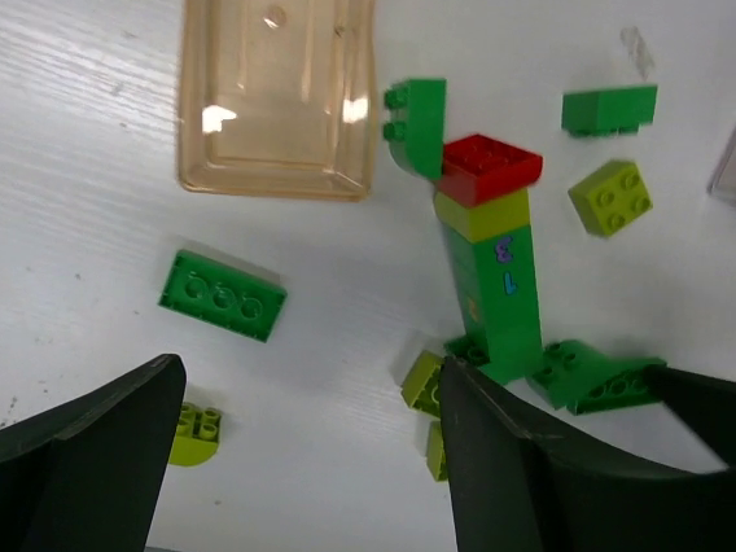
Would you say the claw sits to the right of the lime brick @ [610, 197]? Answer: no
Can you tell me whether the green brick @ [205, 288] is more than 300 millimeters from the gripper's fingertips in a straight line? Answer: no
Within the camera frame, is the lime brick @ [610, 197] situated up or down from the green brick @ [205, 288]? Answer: up
